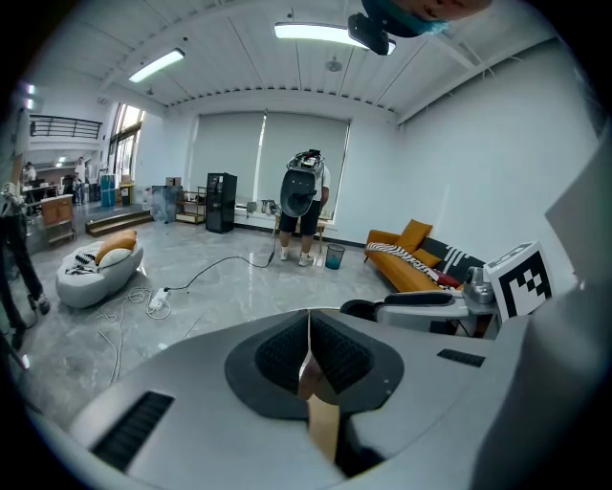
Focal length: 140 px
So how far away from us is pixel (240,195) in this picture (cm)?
297.3 centimeters
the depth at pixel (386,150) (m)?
2.468 meters
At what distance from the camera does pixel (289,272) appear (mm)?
1593 millimeters
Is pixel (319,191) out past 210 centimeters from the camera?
no
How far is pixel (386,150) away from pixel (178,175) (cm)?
474.1 centimeters
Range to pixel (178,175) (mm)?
2613 millimeters
